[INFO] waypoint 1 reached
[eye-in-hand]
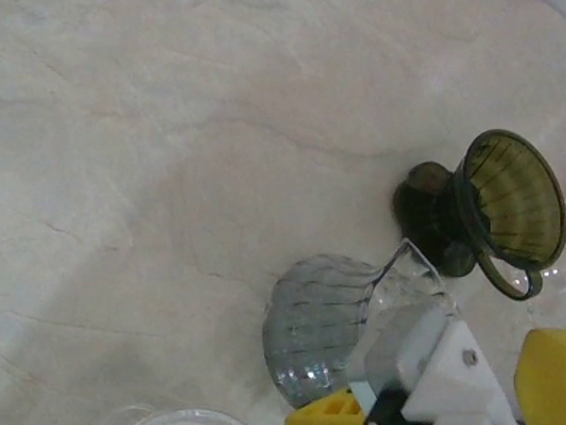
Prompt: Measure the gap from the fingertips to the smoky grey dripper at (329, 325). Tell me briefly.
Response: Approximately 25.2 cm.

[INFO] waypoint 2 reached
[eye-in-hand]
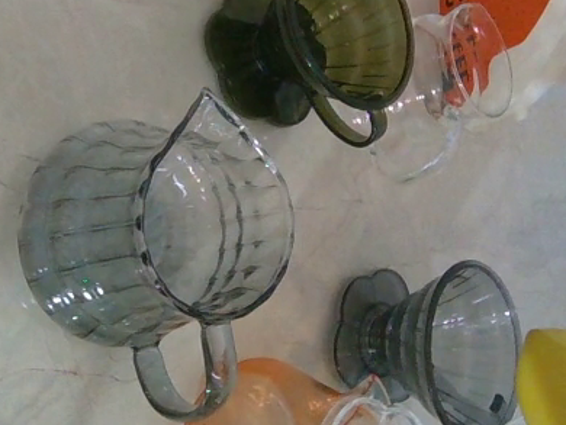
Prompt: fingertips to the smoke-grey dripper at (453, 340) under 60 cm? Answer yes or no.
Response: yes

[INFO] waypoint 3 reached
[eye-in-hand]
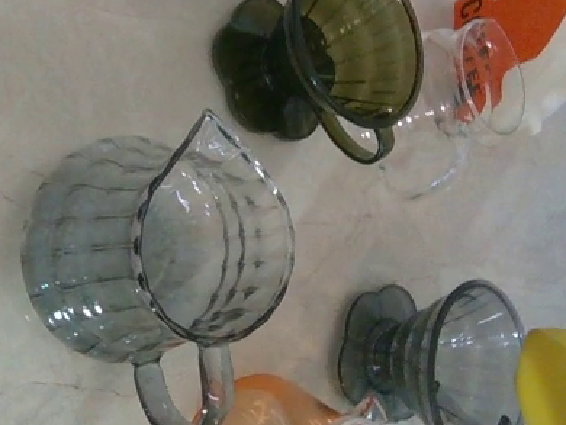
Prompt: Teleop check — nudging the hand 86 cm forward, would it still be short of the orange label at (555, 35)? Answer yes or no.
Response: no

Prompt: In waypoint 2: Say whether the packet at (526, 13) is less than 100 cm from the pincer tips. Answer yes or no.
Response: yes

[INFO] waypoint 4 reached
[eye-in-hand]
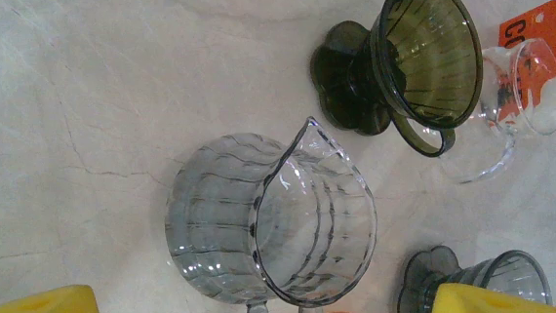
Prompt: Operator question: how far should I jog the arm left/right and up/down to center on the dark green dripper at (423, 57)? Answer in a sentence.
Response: Move 12.8 cm to the right and 1.4 cm up to align with the dark green dripper at (423, 57).

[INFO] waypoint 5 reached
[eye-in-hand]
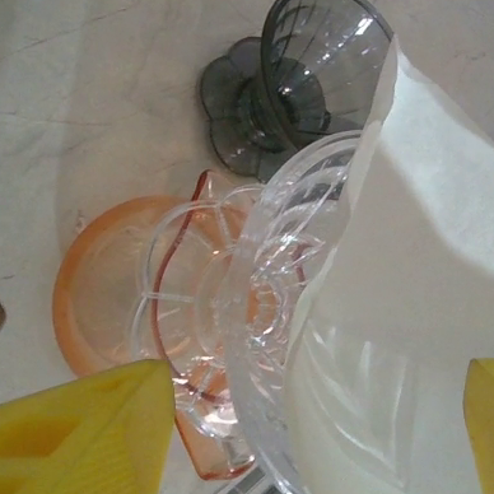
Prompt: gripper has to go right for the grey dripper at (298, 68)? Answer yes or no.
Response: no

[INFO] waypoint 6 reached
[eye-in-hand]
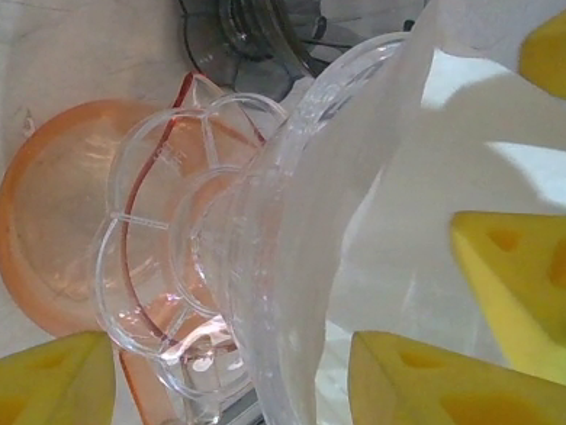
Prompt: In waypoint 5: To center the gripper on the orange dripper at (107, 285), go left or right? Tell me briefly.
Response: Left, that's it.

